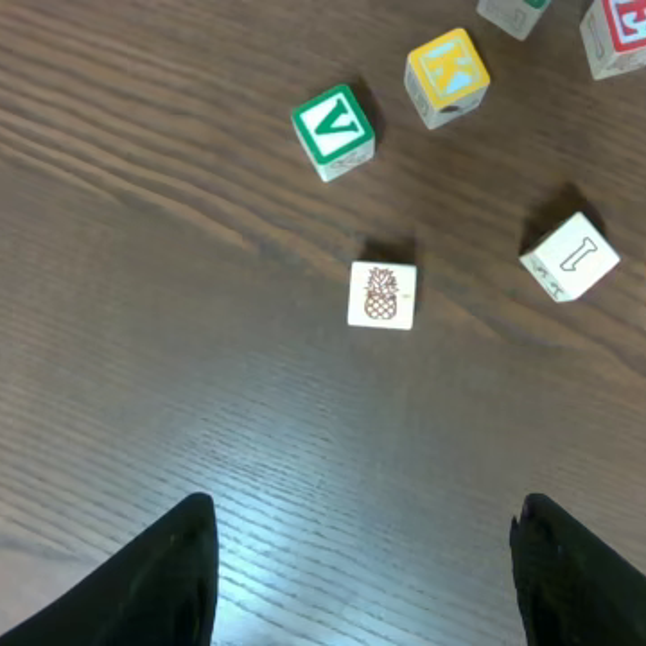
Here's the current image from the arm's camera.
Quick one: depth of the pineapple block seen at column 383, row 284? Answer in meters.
Estimated at 0.270 meters.
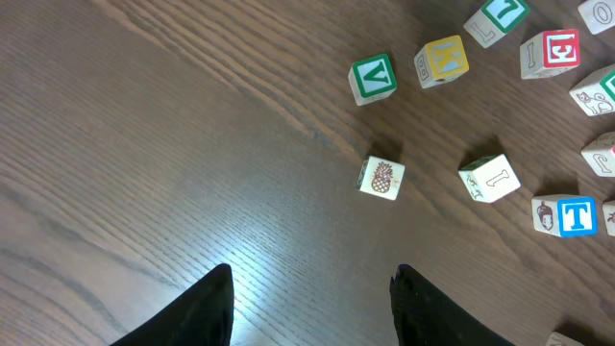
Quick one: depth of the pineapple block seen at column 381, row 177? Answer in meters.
Estimated at 0.252 meters.
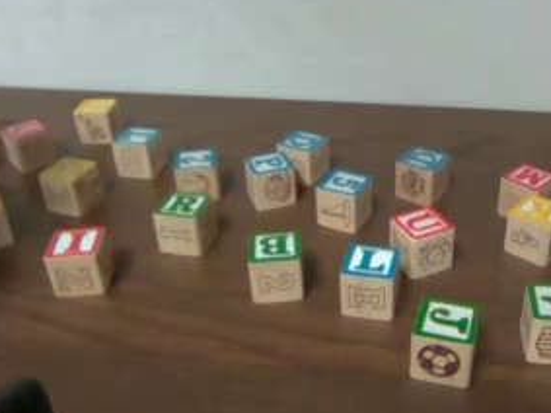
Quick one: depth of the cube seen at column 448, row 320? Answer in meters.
Estimated at 0.316 meters.
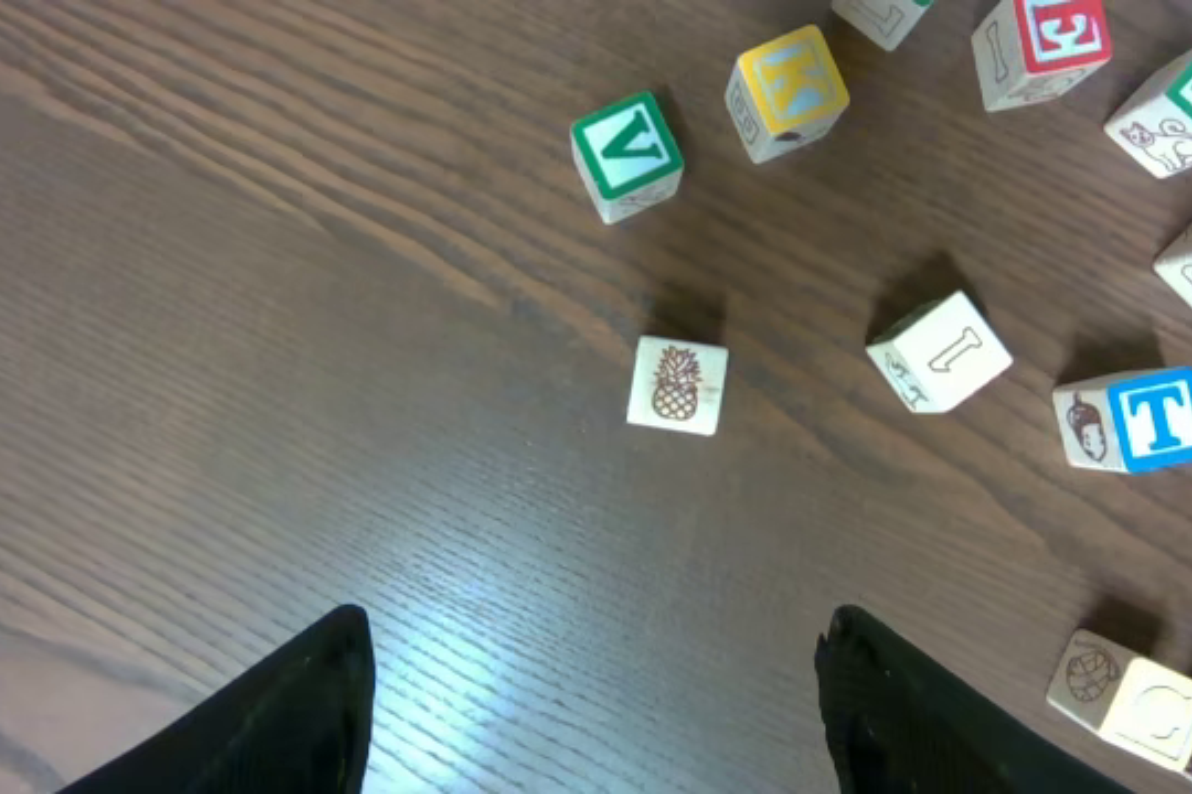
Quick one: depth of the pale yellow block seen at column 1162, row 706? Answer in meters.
Estimated at 0.233 meters.
